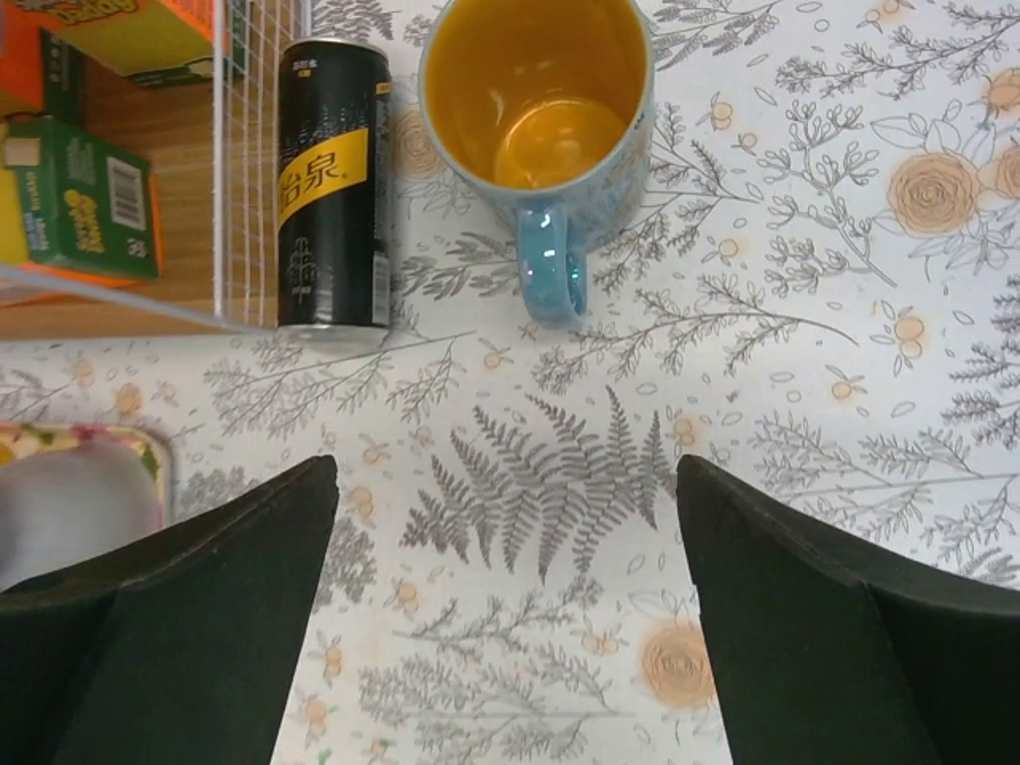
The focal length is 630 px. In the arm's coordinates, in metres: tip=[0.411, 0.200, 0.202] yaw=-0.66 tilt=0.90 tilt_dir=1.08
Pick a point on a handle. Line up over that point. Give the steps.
Handle: at (553, 274)
Going straight down, the gripper lands at: (582, 428)
Gap right in the image ≈ -0.001 m
Gap up in the image ≈ 0.063 m
Image right, in the arm's axes = (cos(yaw), sin(yaw)) = (cos(-0.66), sin(-0.66)) = (0.790, -0.613)
Image up, in the arm's axes = (-sin(yaw), cos(yaw)) = (0.613, 0.790)
Move = gap right · image right + gap up · image up = -0.001 · (0.790, -0.613) + 0.063 · (0.613, 0.790) = (0.038, 0.050) m
New position = tip + move = (0.411, 0.200) + (0.038, 0.050) = (0.449, 0.250) m
Distance to move = √(0.038² + 0.050²) = 0.063 m
Lined up before moving (within 0.02 m)? 0.063 ≥ 0.02, so no
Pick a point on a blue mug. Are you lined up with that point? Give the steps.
Blue mug: at (536, 86)
Going straight down, the gripper lands at: (582, 428)
Gap right in the image ≈ -0.020 m
Gap up in the image ≈ 0.167 m
Image right, in the arm's axes = (cos(yaw), sin(yaw)) = (cos(-0.66), sin(-0.66)) = (0.790, -0.613)
Image up, in the arm's axes = (-sin(yaw), cos(yaw)) = (0.613, 0.790)
Move = gap right · image right + gap up · image up = -0.020 · (0.790, -0.613) + 0.167 · (0.613, 0.790) = (0.087, 0.144) m
New position = tip + move = (0.411, 0.200) + (0.087, 0.144) = (0.498, 0.344) m
Distance to move = √(0.087² + 0.144²) = 0.168 m
Lined up (within 0.02 m)? 0.168 ≥ 0.02, so no
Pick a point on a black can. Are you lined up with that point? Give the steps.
Black can: at (335, 200)
Going straight down, the gripper lands at: (582, 428)
Gap right in the image ≈ -0.112 m
Gap up in the image ≈ 0.110 m
Image right, in the arm's axes = (cos(yaw), sin(yaw)) = (cos(-0.66), sin(-0.66)) = (0.790, -0.613)
Image up, in the arm's axes = (-sin(yaw), cos(yaw)) = (0.613, 0.790)
Move = gap right · image right + gap up · image up = -0.112 · (0.790, -0.613) + 0.110 · (0.613, 0.790) = (-0.021, 0.156) m
New position = tip + move = (0.411, 0.200) + (-0.021, 0.156) = (0.390, 0.356) m
Distance to move = √((-0.021)² + 0.156²) = 0.157 m
Lined up (within 0.02 m)? 0.157 ≥ 0.02, so no
